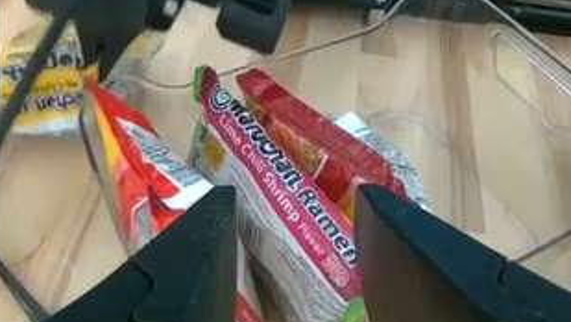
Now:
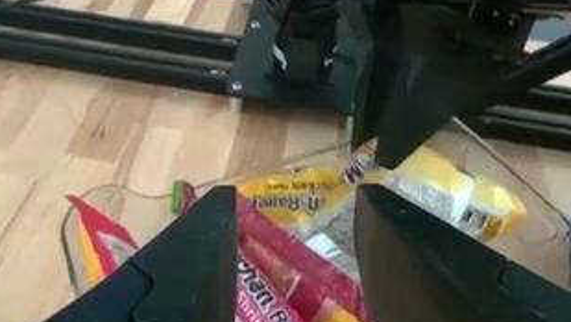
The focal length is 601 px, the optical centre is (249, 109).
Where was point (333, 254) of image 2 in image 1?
[363, 133]
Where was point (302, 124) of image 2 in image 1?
[323, 20]
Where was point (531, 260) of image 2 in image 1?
[563, 146]
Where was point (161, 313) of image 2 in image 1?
on the gripper
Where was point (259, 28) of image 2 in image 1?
out of view
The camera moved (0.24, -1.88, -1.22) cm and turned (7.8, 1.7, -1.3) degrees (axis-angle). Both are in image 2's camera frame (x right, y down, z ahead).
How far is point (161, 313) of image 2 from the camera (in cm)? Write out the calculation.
In image 1: it moves with the camera, so can't triangulate
Estimated depth ≈ 6.1 cm
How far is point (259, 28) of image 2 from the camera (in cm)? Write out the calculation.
In image 1: out of view, so can't triangulate
Estimated depth ≈ 60.3 cm
